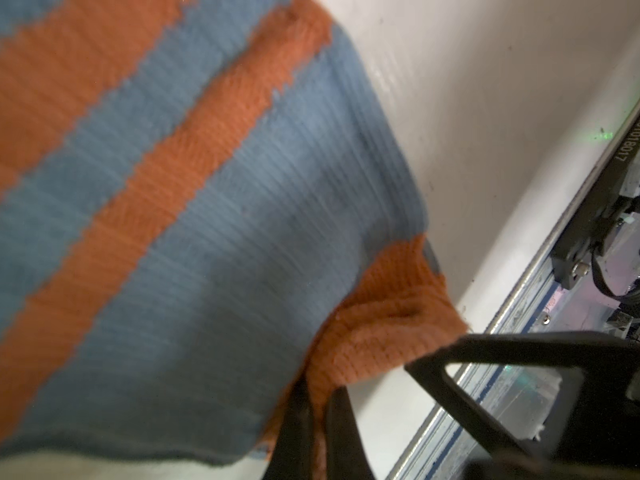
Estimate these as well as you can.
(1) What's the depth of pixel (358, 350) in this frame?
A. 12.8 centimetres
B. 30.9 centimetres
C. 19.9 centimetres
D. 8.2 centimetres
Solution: D
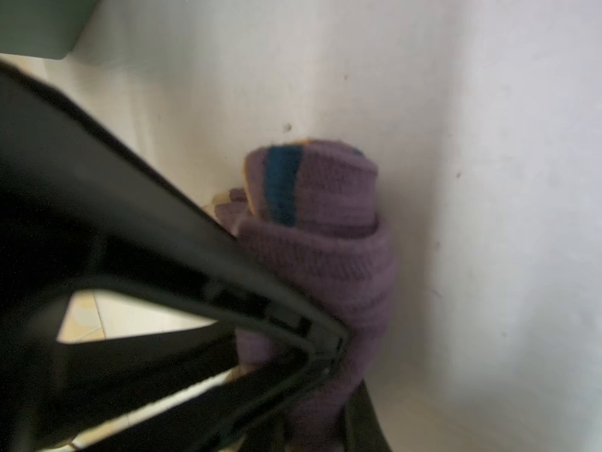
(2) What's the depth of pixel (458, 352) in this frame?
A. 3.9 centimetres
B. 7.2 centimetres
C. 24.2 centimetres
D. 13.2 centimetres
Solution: B
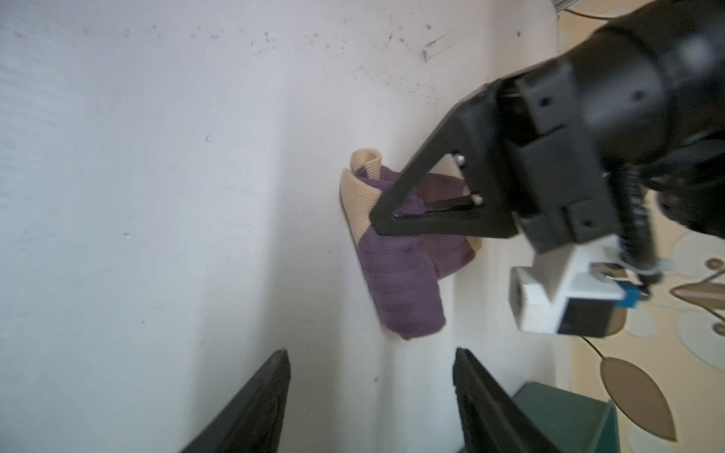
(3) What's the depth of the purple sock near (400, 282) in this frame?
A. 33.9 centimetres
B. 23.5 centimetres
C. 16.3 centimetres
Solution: C
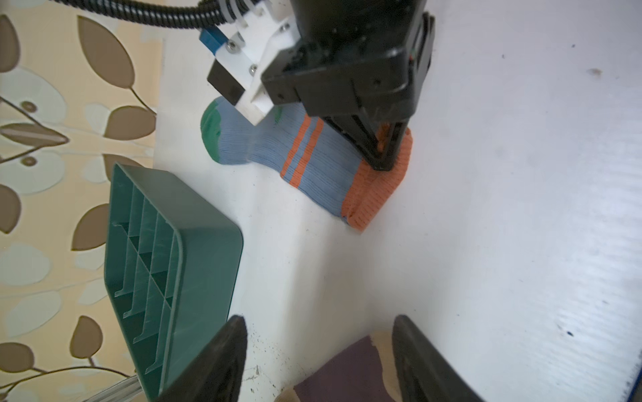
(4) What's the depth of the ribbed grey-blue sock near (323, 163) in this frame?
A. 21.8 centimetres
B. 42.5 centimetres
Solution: A
